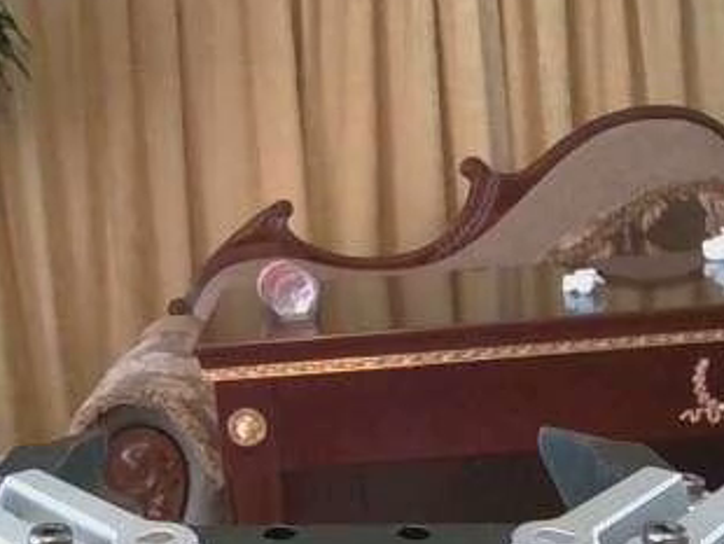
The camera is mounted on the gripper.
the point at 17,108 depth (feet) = 10
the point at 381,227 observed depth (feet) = 11
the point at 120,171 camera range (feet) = 10
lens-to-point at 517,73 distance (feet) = 11
